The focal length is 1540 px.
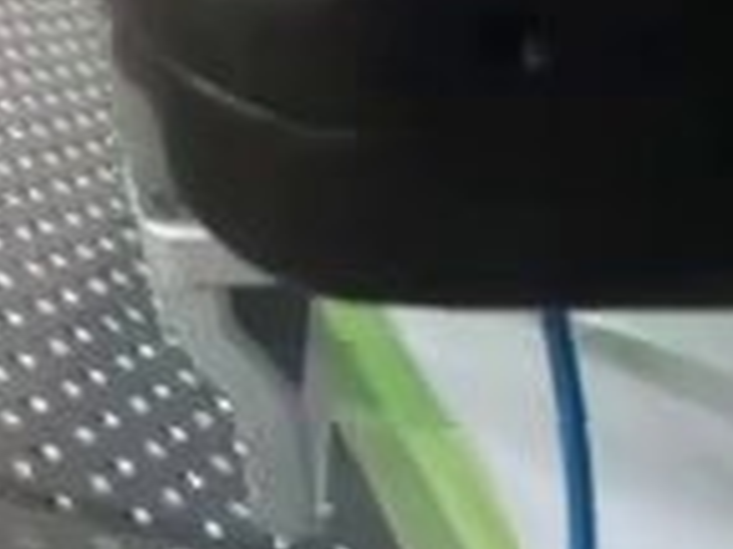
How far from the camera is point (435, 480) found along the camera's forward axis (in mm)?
476

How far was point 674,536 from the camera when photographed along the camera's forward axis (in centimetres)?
53.3

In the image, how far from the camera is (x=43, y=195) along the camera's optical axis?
51.5 cm

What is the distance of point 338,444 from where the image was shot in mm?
465

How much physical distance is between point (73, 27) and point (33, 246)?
20.5cm

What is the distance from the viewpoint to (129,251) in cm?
51.2

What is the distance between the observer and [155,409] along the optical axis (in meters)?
0.434

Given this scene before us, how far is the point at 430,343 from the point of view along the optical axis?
1.858ft

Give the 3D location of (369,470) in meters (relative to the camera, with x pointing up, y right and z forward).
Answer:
(-0.059, 0.001, 0.462)

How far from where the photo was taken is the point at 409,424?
19.77 inches

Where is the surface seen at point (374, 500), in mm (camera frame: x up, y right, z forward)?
(-66, 2, 448)

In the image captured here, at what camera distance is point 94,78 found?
62.5 cm

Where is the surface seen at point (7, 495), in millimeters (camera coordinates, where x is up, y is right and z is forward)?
(-53, -85, 369)
